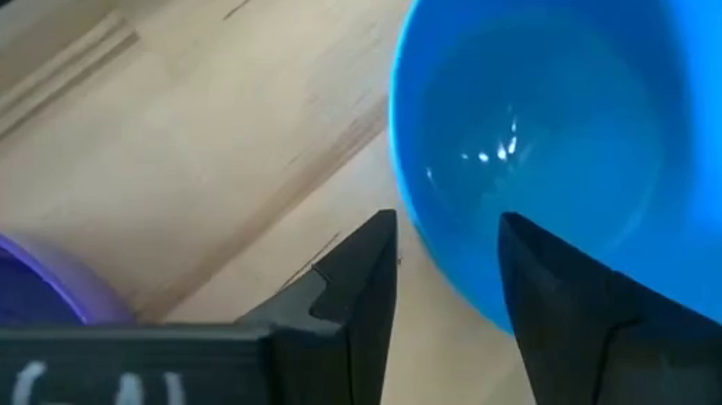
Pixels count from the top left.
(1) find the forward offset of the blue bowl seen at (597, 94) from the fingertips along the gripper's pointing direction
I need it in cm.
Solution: 5.7
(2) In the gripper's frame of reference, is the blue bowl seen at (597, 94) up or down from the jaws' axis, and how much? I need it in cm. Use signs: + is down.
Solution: -2.2
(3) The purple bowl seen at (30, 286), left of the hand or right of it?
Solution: left
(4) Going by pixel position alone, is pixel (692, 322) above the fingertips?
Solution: no
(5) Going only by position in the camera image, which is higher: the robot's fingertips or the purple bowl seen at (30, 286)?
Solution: the robot's fingertips
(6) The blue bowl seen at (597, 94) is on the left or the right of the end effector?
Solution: right
